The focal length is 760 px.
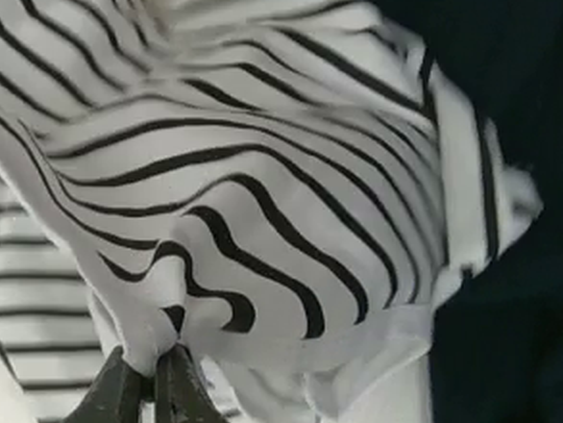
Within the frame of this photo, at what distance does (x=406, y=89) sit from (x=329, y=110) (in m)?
0.034

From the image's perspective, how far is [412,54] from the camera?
1.084 ft

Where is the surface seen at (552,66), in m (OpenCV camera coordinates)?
(0.104, -0.056, 0.315)

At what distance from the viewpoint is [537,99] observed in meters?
0.317

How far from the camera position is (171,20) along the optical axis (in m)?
0.360

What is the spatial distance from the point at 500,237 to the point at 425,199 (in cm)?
3.1

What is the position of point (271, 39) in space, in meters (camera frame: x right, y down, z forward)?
(-0.005, -0.073, 0.330)

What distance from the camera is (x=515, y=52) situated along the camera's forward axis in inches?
12.56

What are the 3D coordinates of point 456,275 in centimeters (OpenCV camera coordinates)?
(6.5, 2.5, 29.8)

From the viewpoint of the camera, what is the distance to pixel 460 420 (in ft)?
1.139

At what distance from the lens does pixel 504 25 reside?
1.061 feet

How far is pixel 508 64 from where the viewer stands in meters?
0.320

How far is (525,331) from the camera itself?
0.342 meters

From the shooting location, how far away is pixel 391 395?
1.232 feet
